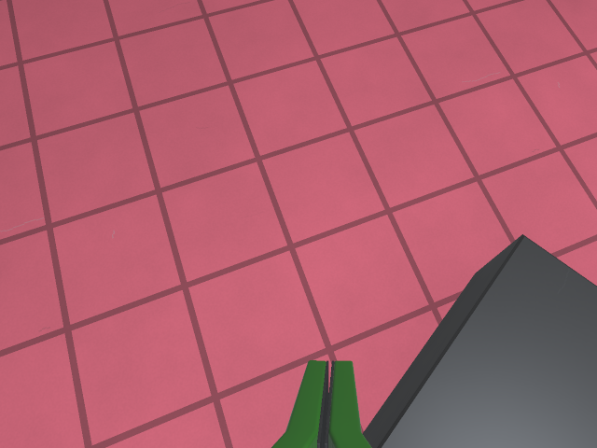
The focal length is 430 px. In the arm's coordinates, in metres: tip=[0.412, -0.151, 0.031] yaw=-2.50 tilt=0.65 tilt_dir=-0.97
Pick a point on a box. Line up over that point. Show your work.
Box: at (556, 372)
Where the gripper would land, going straight down: (332, 388)
Error right in the picture: about 0.061 m
Error up in the picture: about 0.005 m
Picture right, in the arm's axes = (cos(yaw), sin(yaw)) = (cos(-2.50), sin(-2.50)) = (-0.801, -0.598)
Picture up, in the arm's axes = (-sin(yaw), cos(yaw)) = (0.598, -0.801)
Move = error right * picture right + error up * picture up = 0.061 * (-0.801, -0.598) + 0.005 * (0.598, -0.801) = (-0.046, -0.040) m
Target = tip + move = (0.412, -0.151) + (-0.046, -0.040) = (0.366, -0.191) m
Distance to move = sqrt((-0.046)^2 + (-0.040)^2) = 0.061 m
Lined up before moving (within 0.02 m)? 0.061 >= 0.02, so no
